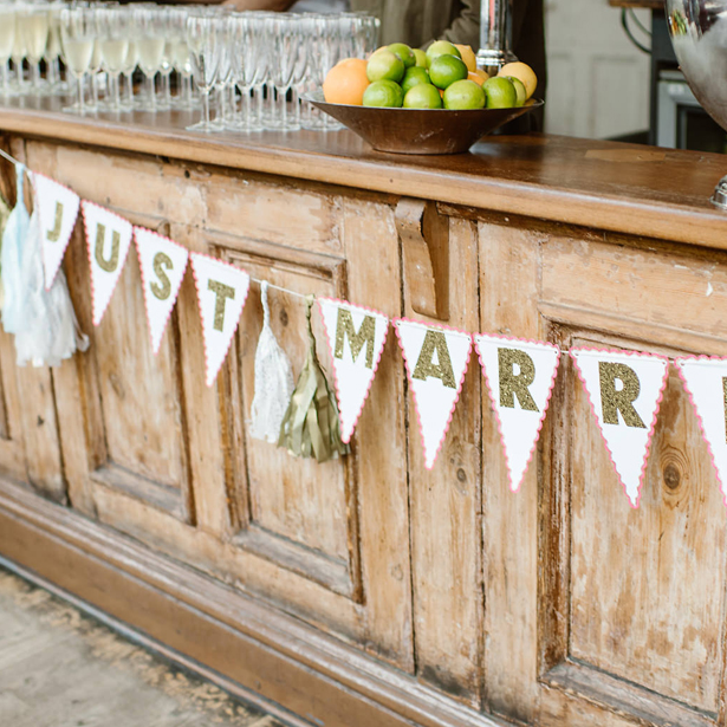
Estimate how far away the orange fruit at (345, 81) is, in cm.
166.0
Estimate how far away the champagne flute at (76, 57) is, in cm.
224.2
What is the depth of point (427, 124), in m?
1.65
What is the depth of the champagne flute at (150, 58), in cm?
221.9
